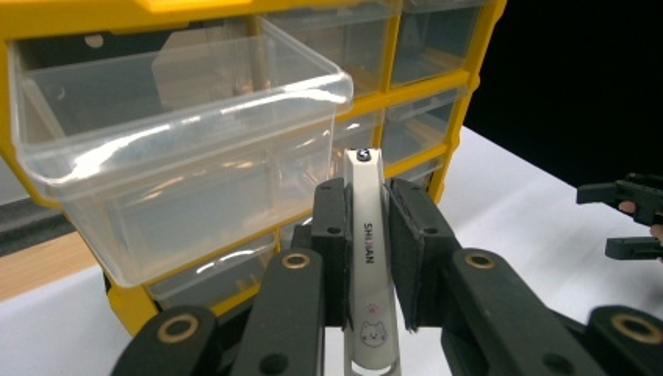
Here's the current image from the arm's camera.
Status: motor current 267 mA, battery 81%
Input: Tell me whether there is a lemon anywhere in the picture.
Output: No, there isn't.
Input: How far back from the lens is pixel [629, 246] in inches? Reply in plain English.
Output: The scene depth at pixel [629, 246] is 13.1 in.
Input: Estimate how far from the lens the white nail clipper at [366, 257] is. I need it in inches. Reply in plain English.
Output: Measured from the camera, the white nail clipper at [366, 257] is 3.4 in away.
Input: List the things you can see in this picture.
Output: A yellow-framed cabinet with clear drawers, a slim white object with lettering and a cat drawing, black gripper fingers, a white surface, and part of another black gripper at the right.
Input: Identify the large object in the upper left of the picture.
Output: It is a clear plastic drawer pulled out of a yellow-framed cabinet.
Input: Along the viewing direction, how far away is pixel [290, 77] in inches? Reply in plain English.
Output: In camera coordinates, pixel [290, 77] has a depth of 7.4 in.
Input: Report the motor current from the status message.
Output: 267 mA
